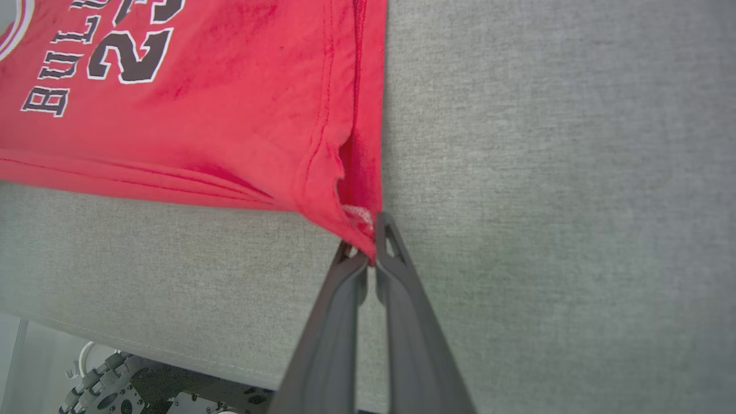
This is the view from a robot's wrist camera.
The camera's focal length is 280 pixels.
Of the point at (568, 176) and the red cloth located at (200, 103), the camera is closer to the point at (568, 176).
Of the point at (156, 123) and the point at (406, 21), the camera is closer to the point at (406, 21).
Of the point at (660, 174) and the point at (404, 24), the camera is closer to the point at (660, 174).
